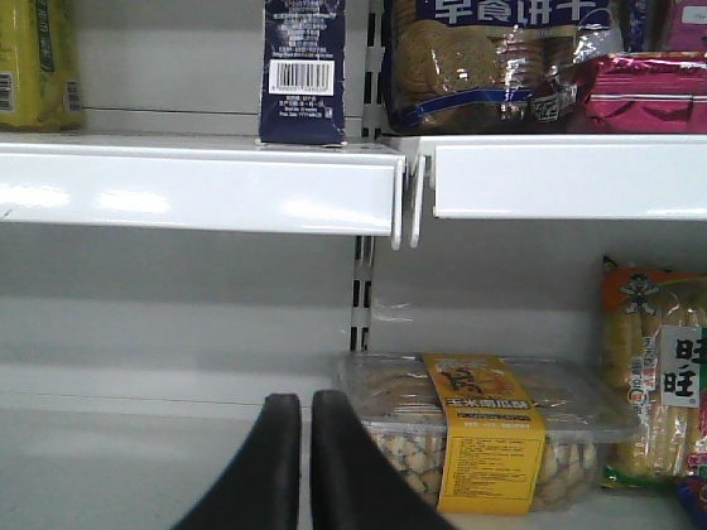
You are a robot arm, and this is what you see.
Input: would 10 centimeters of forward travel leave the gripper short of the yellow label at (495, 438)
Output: yes
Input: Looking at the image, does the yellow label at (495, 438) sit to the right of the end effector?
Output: yes
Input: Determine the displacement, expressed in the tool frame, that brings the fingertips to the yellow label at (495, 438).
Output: right 15.0 centimeters / down 21.0 centimeters / forward 29.9 centimeters
